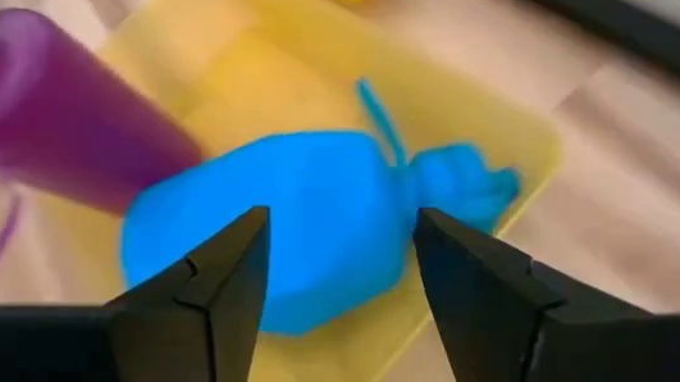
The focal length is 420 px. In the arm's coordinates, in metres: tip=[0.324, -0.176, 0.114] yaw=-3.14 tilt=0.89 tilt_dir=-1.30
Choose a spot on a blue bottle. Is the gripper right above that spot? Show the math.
Blue bottle: at (342, 198)
Spot straight below the gripper: (388, 286)
Offset right in the picture ≈ -0.013 m
Offset up in the picture ≈ 0.032 m
Picture right, in the arm's axes = (cos(yaw), sin(yaw)) = (cos(-3.14), sin(-3.14)) = (-1.000, -0.002)
Picture up, in the arm's axes = (-sin(yaw), cos(yaw)) = (0.002, -1.000)
Move = offset right × picture right + offset up × picture up = -0.013 × (-1.000, -0.002) + 0.032 × (0.002, -1.000) = (0.013, -0.032) m
New position = tip + move = (0.324, -0.176) + (0.013, -0.032) = (0.337, -0.208) m
Length of the move = √(0.013² + (-0.032)²) = 0.035 m
Lined up (within 0.02 m)? 0.035 ≥ 0.02, so no
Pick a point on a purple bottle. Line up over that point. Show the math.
Purple bottle: at (80, 137)
Spot straight below the gripper: (388, 286)
Offset right in the picture ≈ -0.127 m
Offset up in the picture ≈ 0.060 m
Picture right, in the arm's axes = (cos(yaw), sin(yaw)) = (cos(-3.14), sin(-3.14)) = (-1.000, -0.002)
Picture up, in the arm's axes = (-sin(yaw), cos(yaw)) = (0.002, -1.000)
Move = offset right × picture right + offset up × picture up = -0.127 × (-1.000, -0.002) + 0.060 × (0.002, -1.000) = (0.127, -0.060) m
New position = tip + move = (0.324, -0.176) + (0.127, -0.060) = (0.451, -0.236) m
Length of the move = √(0.127² + (-0.060)²) = 0.140 m
Already lined up (within 0.02 m)? 0.140 ≥ 0.02, so no
